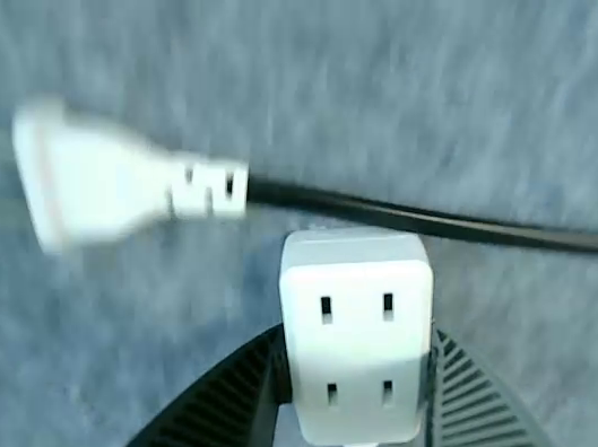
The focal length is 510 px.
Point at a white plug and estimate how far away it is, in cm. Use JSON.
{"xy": [107, 187], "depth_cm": 11.3}
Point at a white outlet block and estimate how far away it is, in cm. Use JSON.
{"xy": [356, 288], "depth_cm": 11.0}
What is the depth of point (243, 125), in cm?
11.6
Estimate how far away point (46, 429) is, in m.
0.16
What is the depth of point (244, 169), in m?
0.12
